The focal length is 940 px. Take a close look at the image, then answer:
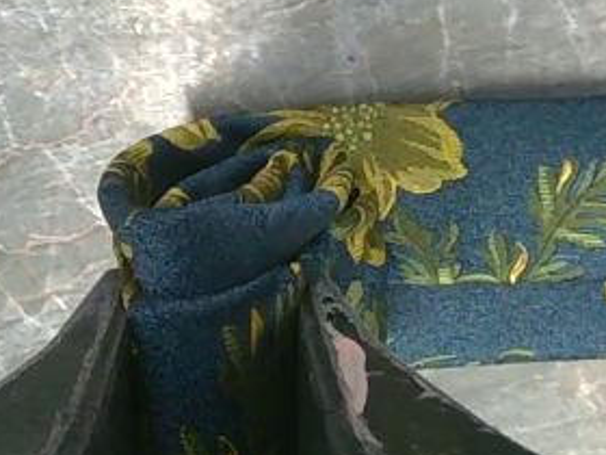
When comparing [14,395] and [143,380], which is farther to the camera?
[143,380]

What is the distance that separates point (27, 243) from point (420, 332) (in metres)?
0.082

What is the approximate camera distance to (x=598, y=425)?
0.635ft

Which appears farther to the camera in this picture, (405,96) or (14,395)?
(405,96)

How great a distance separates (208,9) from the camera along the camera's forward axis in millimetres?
172

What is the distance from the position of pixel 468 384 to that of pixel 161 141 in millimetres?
82

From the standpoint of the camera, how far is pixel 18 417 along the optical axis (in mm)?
88

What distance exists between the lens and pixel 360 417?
0.090 m

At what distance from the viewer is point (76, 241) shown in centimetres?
19.0

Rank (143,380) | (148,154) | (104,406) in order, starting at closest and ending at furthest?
(104,406)
(143,380)
(148,154)

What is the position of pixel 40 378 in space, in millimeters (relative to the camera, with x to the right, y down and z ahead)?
(-28, 16, 98)

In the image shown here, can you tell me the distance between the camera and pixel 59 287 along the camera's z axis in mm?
193

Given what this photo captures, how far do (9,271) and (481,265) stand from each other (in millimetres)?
96

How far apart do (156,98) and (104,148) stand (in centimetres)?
1.5

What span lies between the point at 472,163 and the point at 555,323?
0.116 feet

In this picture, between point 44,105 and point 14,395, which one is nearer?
point 14,395

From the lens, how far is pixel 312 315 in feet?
0.398

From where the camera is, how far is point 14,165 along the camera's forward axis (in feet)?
0.608

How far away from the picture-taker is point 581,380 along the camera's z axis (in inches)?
7.50

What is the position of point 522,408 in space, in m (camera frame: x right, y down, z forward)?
(0.043, 0.036, 0.194)

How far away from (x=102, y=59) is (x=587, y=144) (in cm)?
9.0

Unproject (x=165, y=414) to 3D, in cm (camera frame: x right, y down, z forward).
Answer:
(-1.8, 2.4, 11.9)

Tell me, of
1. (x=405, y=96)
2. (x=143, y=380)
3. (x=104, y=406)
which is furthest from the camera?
(x=405, y=96)
